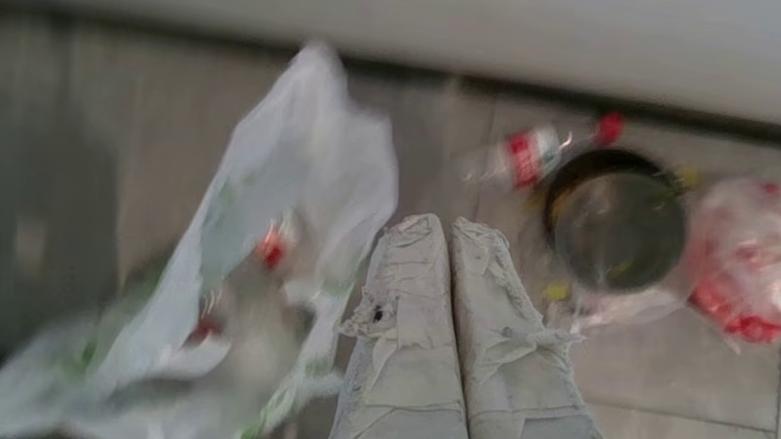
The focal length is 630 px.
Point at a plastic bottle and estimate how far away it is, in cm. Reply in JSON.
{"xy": [527, 154], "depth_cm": 73.5}
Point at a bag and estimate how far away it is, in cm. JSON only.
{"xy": [90, 391], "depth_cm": 43.0}
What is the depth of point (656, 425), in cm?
74.9
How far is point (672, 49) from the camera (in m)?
0.663
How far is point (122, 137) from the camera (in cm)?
78.7
